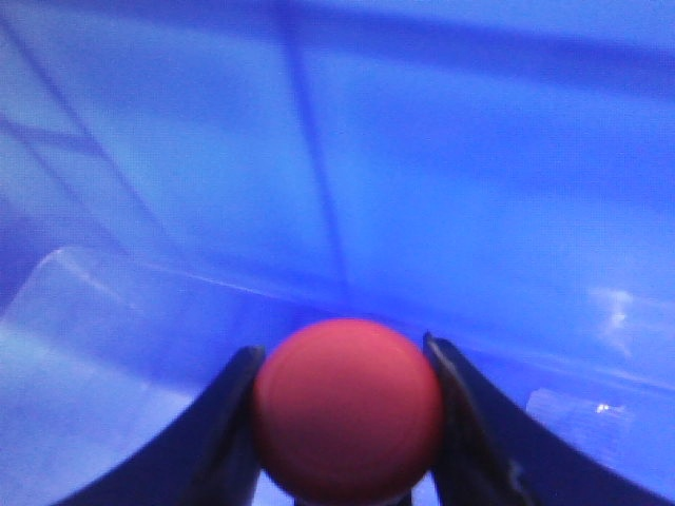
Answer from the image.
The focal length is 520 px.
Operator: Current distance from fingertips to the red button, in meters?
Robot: 0.019 metres
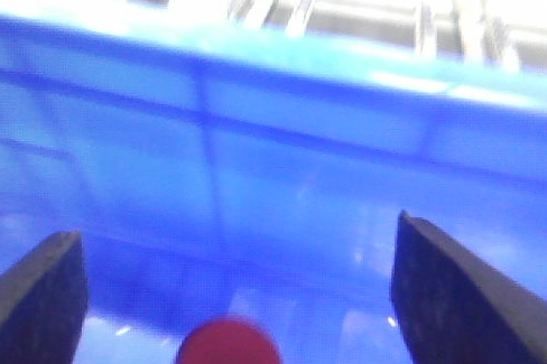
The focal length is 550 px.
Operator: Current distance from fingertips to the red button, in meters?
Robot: 0.094 metres
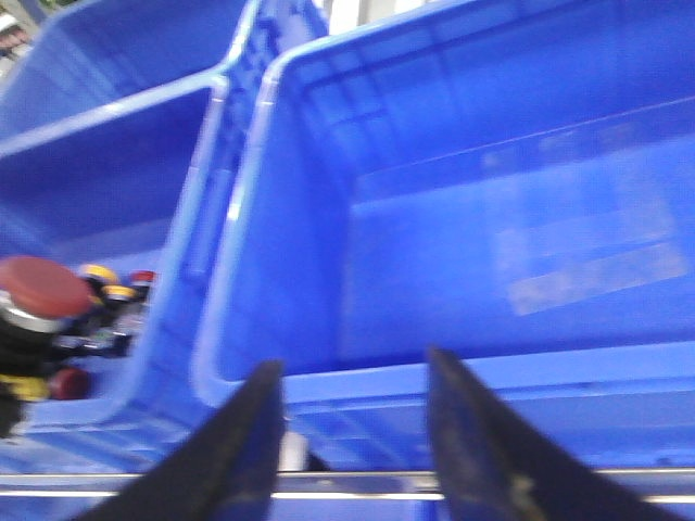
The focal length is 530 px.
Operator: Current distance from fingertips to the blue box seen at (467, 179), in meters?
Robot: 0.436 metres
